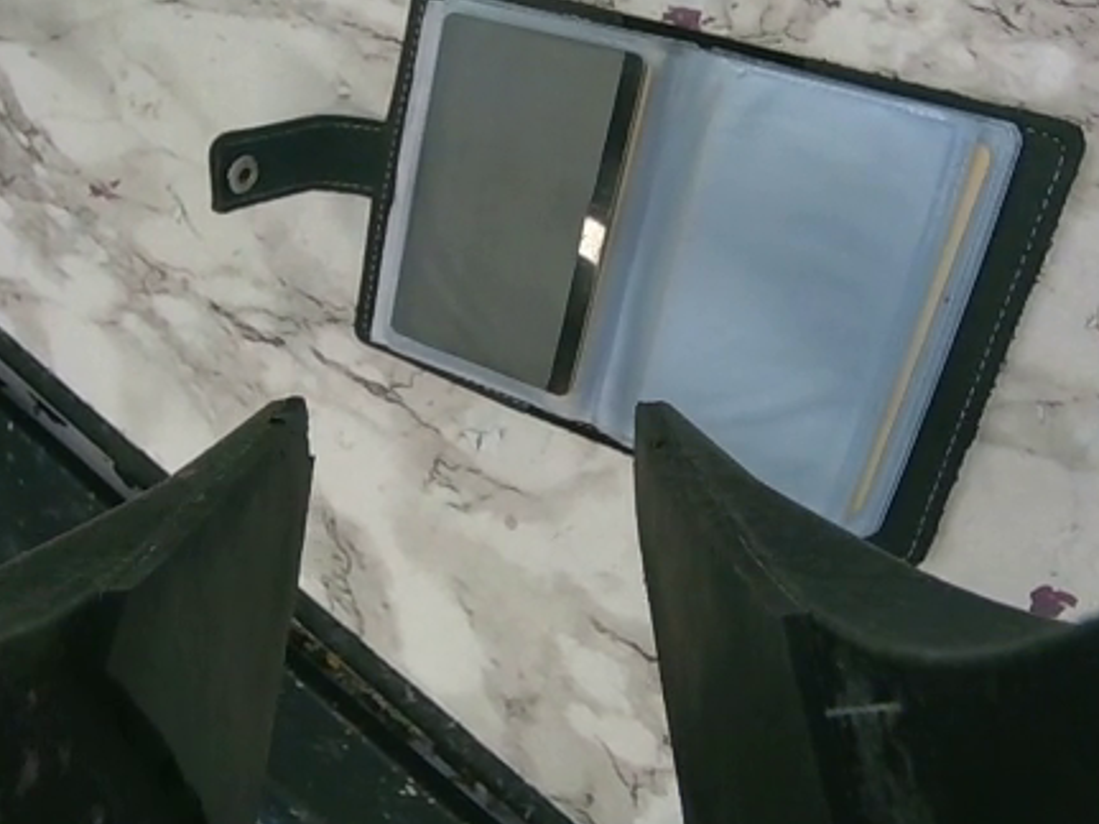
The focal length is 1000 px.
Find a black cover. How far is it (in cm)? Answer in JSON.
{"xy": [291, 151], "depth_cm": 25.8}
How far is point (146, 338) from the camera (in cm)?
33.1
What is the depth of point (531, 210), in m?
0.246
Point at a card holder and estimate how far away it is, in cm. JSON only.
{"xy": [628, 210], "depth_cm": 23.4}
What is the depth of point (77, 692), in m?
0.069
